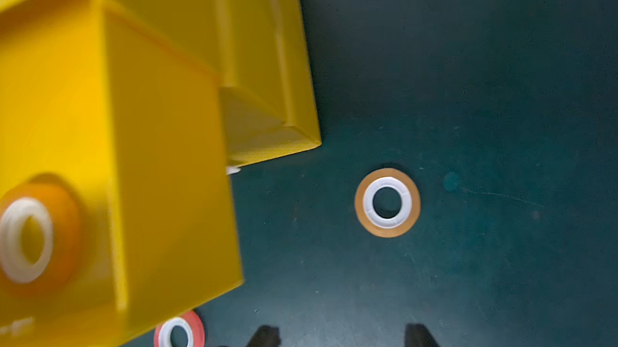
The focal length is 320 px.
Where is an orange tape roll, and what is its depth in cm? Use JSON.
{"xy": [41, 203], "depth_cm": 14.8}
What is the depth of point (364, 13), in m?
0.31
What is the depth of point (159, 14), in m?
0.11
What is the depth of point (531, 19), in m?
0.27
